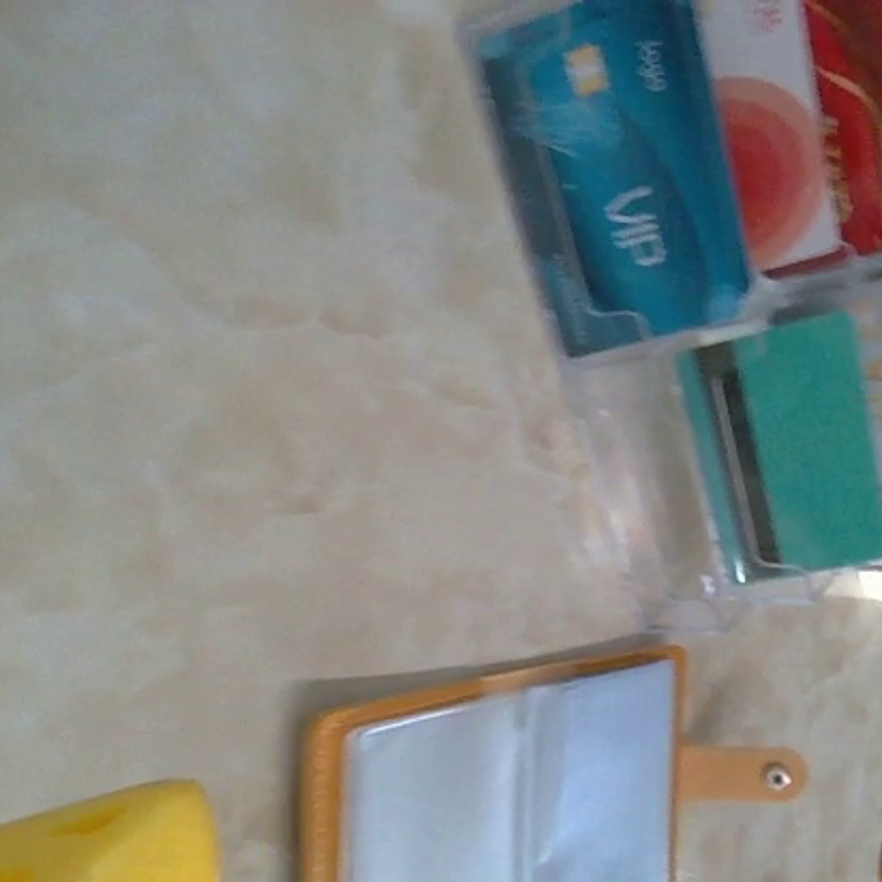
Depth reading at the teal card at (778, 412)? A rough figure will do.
26 cm
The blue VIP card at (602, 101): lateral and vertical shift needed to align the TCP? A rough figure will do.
right 1 cm / up 7 cm
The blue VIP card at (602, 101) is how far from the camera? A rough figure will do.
22 cm
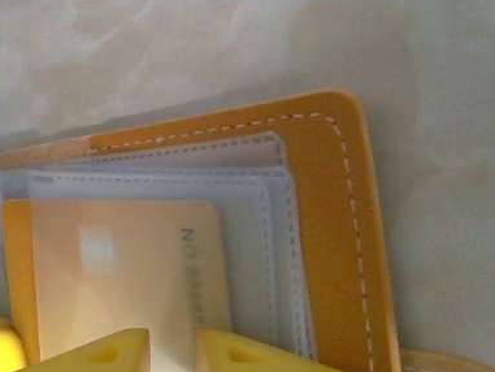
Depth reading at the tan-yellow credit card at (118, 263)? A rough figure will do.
10 cm
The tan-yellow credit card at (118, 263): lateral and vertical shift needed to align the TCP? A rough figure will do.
left 1 cm / up 1 cm
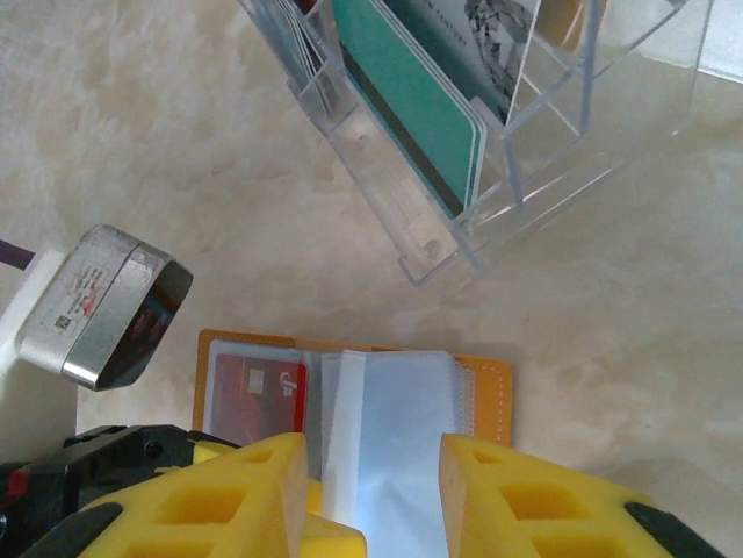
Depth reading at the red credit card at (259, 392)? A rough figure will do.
21 cm
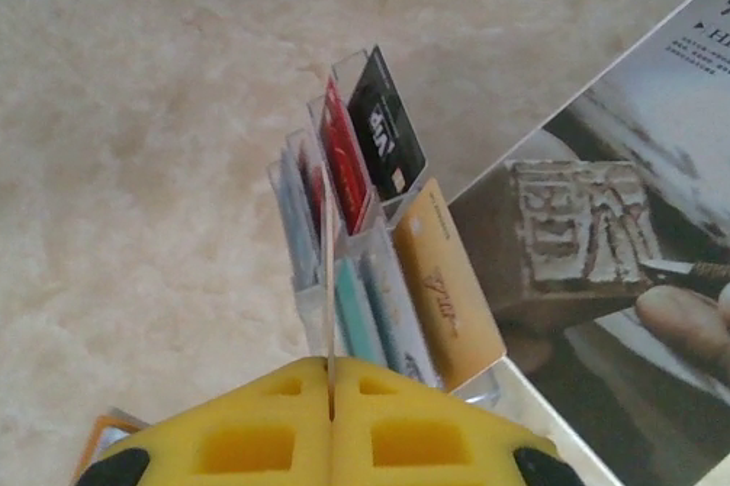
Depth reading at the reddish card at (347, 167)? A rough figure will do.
32 cm
